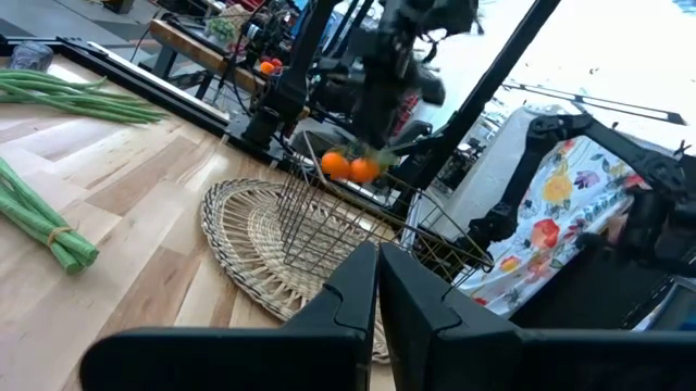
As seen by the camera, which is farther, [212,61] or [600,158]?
[600,158]

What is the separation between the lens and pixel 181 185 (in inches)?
18.87

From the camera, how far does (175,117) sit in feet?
2.224

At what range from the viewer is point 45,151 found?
0.381 metres

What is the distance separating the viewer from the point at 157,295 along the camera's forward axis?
0.303 m

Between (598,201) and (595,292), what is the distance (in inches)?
23.90

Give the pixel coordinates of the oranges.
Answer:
(350, 168)

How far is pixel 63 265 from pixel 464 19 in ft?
1.692

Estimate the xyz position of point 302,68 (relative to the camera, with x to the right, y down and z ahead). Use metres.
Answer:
(-0.094, -0.256, 0.697)

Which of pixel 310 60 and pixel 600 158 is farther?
pixel 600 158

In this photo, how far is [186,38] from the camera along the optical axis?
160.6cm

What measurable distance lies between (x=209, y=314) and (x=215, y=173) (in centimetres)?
30.3

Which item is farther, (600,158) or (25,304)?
(600,158)

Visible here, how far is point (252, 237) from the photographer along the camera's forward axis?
0.461 m

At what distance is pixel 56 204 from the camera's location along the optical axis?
0.326 metres

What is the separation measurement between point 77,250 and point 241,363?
31.7 centimetres

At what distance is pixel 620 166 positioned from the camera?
7.653 feet

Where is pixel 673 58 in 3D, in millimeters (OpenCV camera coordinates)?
(2896, -1256, 3126)
